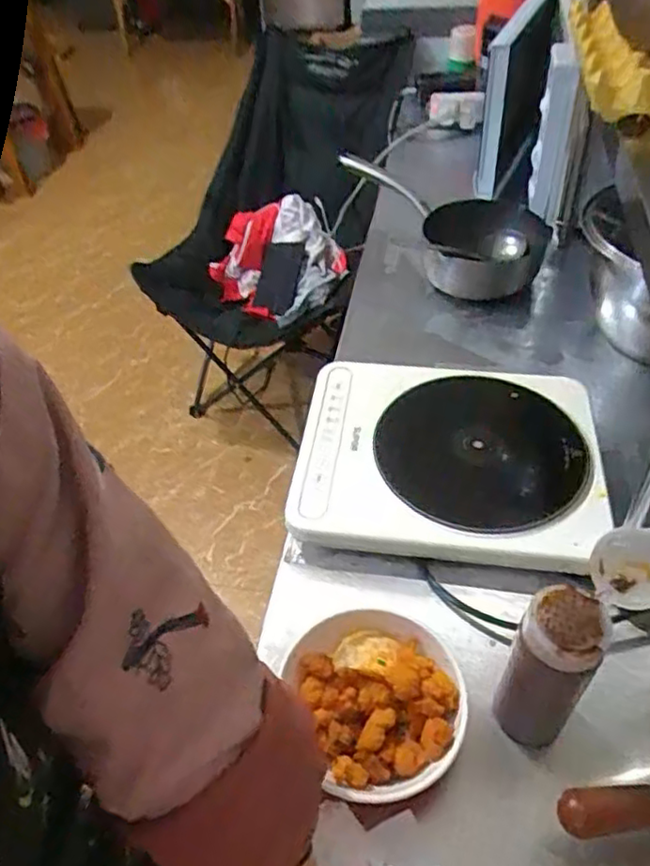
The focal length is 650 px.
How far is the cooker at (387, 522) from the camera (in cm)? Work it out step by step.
Endpoints: (291, 481), (612, 512)
Physical size ≈ 35.0 cm
Apparent size = √((612 − 291)² + (512 − 481)²) = 322 px
Distance from the camera = focal length × physical size / apparent size = 650 × 35.0 / 322 = 70.7 cm
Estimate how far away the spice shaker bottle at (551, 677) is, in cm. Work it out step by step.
Endpoints: (586, 591), (512, 740)
Physical size ≈ 12.0 cm
Apparent size = √((586 − 512)² + (740 − 591)²) = 166 px
Distance from the camera = focal length × physical size / apparent size = 650 × 12.0 / 166 = 47.0 cm
